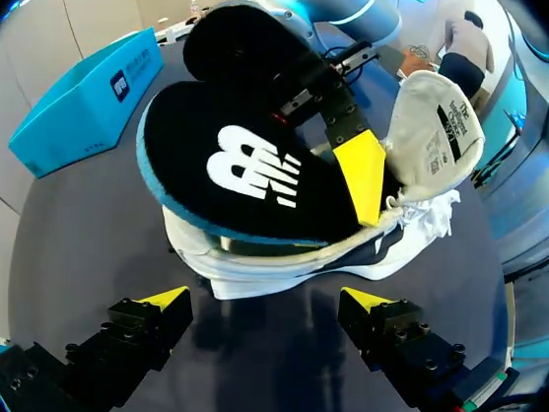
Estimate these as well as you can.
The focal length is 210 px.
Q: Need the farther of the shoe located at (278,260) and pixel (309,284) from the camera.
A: pixel (309,284)
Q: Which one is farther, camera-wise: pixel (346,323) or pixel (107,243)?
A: pixel (107,243)
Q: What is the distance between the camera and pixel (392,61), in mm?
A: 946 mm
